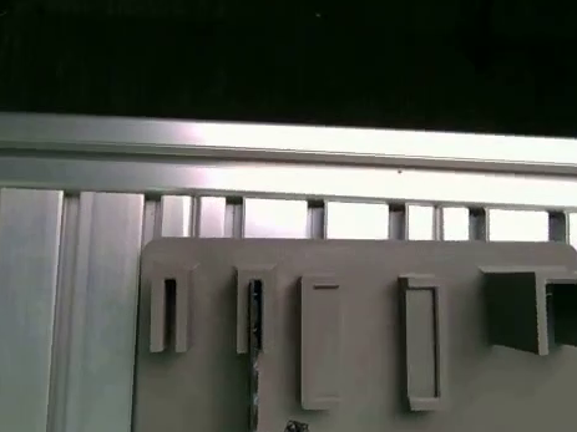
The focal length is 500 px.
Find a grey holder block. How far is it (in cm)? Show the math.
Position in the image: (423, 296)
Endpoints: (421, 276), (427, 410)
Size in the image = sqrt((427 - 421)^2 + (410 - 276)^2) = 134 px
Physical size ≈ 5.9 cm
Depth = focal length * physical size / size in the image = 500 * 5.9 / 134 = 22.0 cm
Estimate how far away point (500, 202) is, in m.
0.24
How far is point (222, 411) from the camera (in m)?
0.23
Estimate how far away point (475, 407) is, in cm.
22.7
